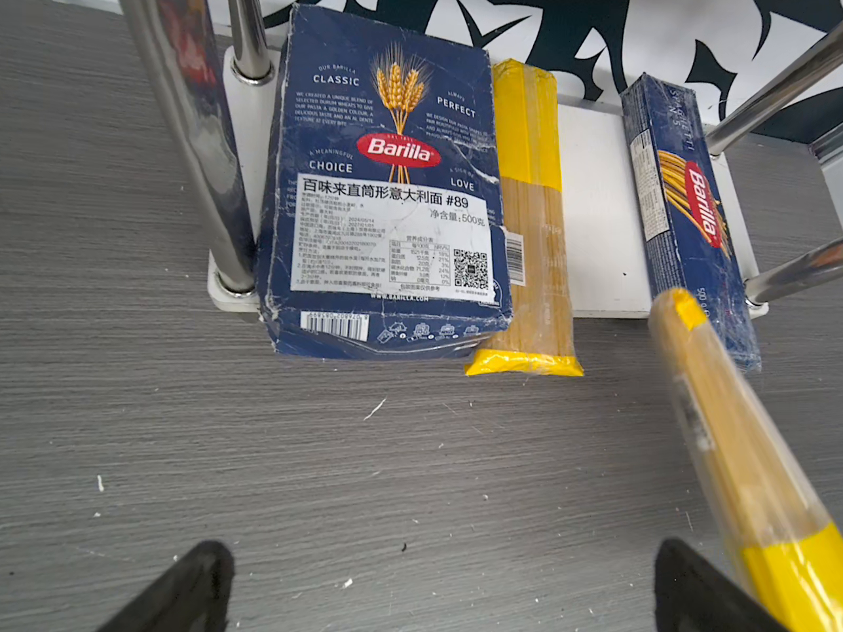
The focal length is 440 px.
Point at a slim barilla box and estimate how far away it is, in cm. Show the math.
Location: (689, 245)
Edge pixels: (642, 237), (724, 216)
Apparent span = √((724 - 642)² + (237 - 216)²) = 85 px
Physical span ≈ 7.4 cm
Depth = focal length × physical span / apparent span = 440 × 7.4 / 85 = 38.3 cm
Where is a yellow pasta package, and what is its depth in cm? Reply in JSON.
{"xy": [536, 344], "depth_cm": 30.5}
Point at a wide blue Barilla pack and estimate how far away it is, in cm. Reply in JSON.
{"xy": [383, 264], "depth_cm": 24.6}
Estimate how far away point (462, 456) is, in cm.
36.8
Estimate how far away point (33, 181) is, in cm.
33.1
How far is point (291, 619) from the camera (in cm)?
29.9
